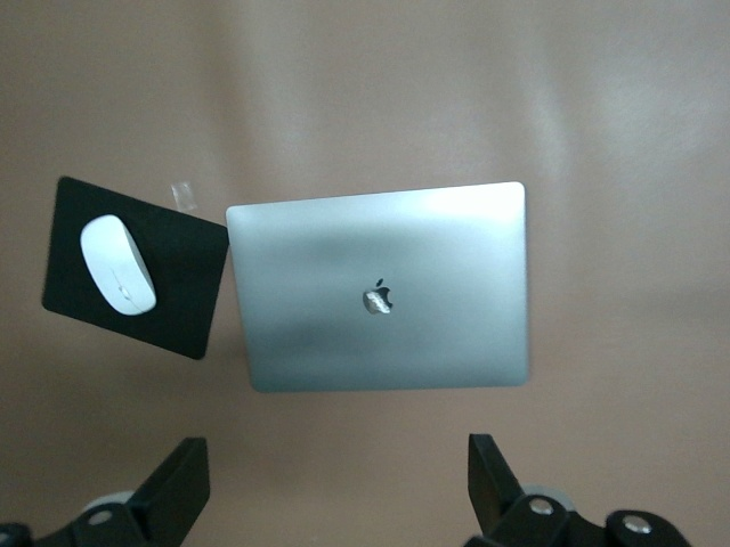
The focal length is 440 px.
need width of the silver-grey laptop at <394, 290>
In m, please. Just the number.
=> 0.210
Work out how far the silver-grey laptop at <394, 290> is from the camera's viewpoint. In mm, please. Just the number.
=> 461
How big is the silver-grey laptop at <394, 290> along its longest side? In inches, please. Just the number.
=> 11.9
